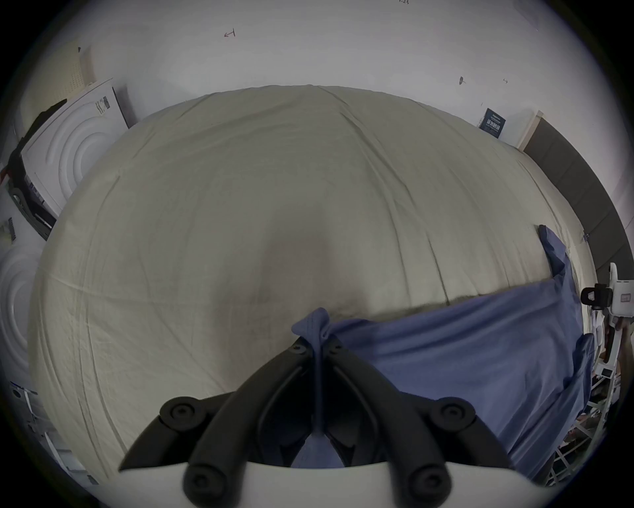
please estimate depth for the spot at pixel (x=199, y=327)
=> Seen from the camera, the spot at pixel (x=199, y=327) lies at a depth of 113 millimeters.
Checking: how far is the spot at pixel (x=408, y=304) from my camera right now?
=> The distance from the camera to the spot at pixel (x=408, y=304) comes out to 129 millimeters.
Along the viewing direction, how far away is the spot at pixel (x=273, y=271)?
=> Measured from the camera, the spot at pixel (x=273, y=271) is 137 millimeters away.
